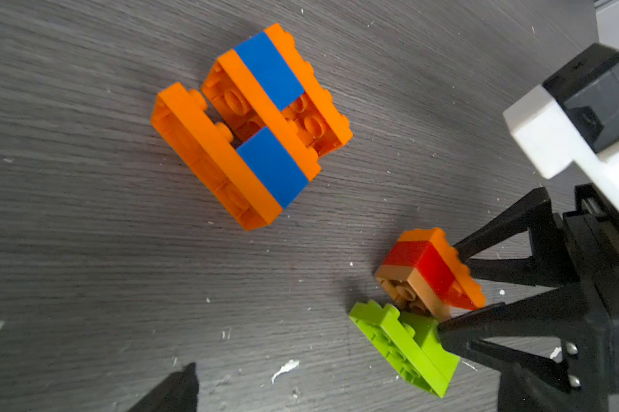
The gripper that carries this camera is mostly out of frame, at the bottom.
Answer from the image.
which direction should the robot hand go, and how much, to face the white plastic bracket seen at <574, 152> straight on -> right: 9.5 centimetres, up: 4.7 centimetres
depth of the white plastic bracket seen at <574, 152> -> about 13.2 centimetres
